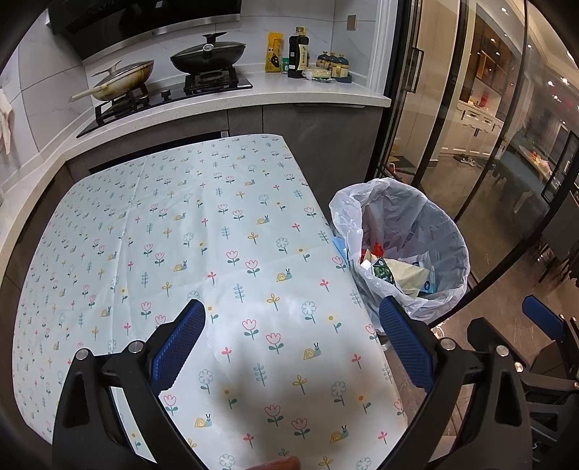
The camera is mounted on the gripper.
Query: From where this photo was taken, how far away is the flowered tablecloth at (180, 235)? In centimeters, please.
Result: Around 30.3 centimeters.
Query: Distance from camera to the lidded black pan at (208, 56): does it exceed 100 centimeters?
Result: no
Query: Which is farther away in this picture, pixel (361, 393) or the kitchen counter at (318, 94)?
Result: The kitchen counter at (318, 94) is more distant.
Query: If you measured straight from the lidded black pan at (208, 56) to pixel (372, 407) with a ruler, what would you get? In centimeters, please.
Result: Around 99.9 centimeters.
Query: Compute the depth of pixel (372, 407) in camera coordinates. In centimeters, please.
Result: Approximately 16.4 centimeters.
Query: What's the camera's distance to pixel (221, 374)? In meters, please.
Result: About 0.186 meters.
